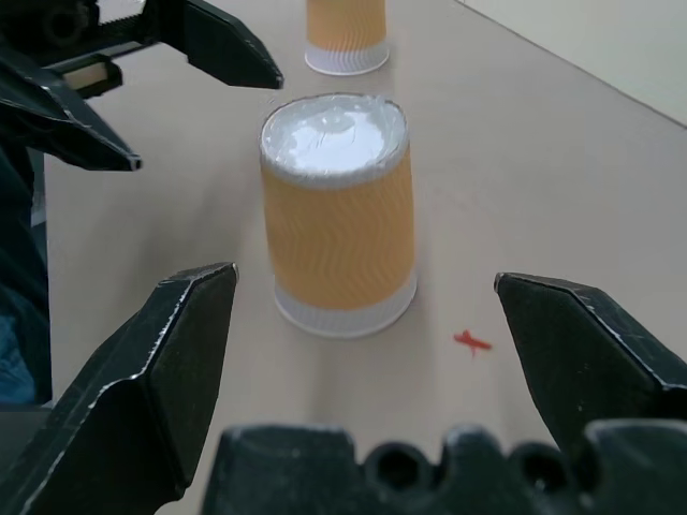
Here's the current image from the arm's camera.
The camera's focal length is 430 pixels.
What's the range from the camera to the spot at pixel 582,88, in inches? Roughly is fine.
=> The depth is 13 in.
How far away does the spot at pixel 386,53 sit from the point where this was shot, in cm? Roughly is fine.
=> About 37 cm from the camera.
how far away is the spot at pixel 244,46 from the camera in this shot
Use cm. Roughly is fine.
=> 18 cm or so.
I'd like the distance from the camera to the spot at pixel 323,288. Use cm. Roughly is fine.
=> It's about 18 cm away.
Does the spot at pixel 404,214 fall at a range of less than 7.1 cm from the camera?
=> no
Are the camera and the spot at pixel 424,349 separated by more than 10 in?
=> no
